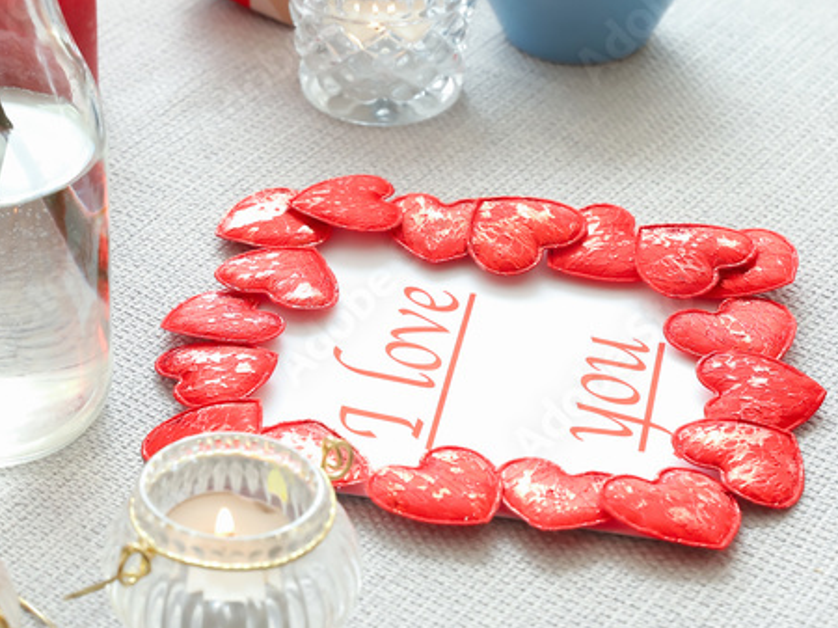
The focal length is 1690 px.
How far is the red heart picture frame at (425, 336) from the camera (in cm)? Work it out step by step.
Edge pixels: (163, 319), (824, 400)
Physical span ≈ 29.8 cm
Span in pixels = √((824 − 163)² + (400 − 319)²) = 666 px
Distance = focal length × physical span ÷ span in pixels = 1690 × 29.8 ÷ 666 = 75.6 cm
